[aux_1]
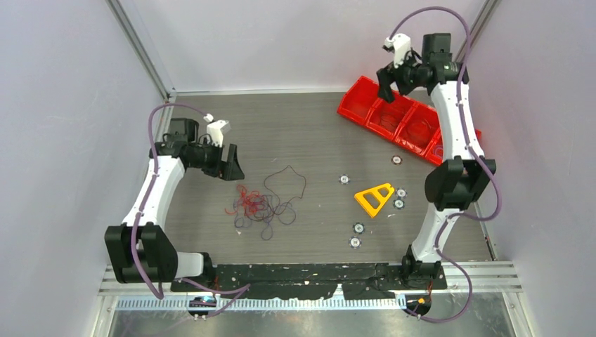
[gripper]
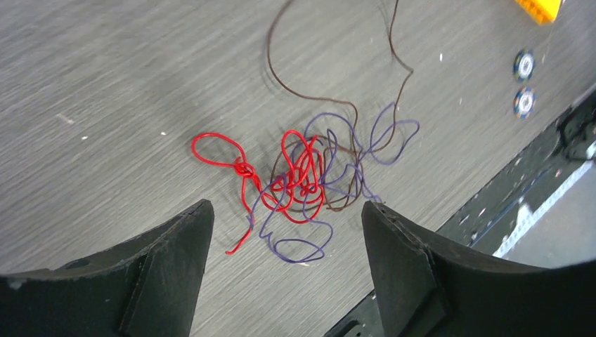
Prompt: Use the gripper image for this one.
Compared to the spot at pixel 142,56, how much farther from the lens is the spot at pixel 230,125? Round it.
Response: 4 centimetres

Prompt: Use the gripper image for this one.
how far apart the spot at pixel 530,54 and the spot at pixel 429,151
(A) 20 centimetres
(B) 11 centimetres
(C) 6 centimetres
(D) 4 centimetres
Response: A

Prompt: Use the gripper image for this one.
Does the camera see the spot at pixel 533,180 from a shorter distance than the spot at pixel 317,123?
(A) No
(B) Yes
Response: A

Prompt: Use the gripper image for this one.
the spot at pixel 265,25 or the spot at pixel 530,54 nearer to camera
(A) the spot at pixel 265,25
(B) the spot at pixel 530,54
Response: A

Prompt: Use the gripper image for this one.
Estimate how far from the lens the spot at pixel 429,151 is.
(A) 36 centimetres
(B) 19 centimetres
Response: A

